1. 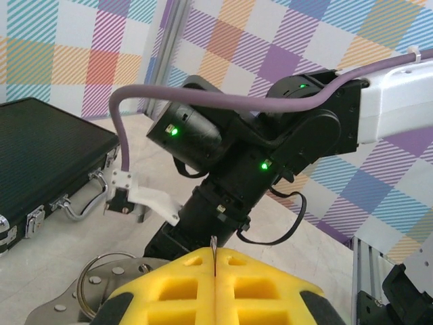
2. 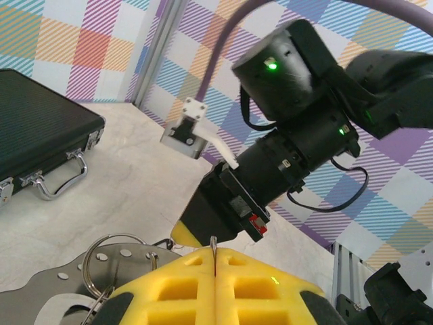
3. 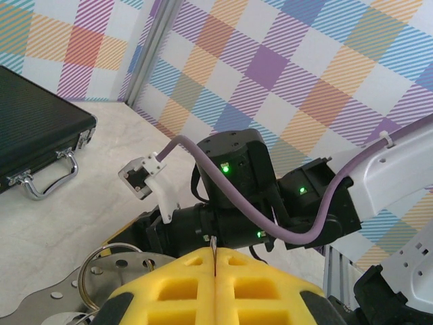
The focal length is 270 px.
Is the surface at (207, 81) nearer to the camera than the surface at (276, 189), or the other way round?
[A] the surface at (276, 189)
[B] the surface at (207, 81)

[A]

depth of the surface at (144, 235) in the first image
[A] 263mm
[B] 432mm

[B]

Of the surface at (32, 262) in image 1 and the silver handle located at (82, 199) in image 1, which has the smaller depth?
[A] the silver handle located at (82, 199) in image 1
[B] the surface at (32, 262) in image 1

[B]

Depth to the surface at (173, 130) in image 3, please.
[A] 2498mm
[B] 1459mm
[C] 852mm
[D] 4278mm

[C]

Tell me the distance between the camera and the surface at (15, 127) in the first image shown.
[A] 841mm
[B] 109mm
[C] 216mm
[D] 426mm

[D]

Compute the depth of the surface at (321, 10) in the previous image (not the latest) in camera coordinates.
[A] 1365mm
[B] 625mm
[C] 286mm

[B]

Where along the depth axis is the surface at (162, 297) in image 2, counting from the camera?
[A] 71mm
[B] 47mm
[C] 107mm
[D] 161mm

[A]

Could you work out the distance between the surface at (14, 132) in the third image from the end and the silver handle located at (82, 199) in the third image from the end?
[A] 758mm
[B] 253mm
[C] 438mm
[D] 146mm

[D]

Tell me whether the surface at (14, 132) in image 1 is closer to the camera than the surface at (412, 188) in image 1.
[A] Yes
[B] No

[A]

